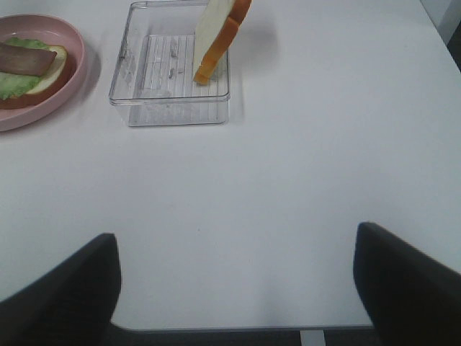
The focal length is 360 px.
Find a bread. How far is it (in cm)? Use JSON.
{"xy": [55, 78], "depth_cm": 44.7}
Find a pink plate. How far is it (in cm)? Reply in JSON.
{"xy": [52, 30], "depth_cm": 51.4}
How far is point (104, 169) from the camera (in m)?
0.399
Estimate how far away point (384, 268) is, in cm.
10.0
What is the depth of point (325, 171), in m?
0.389
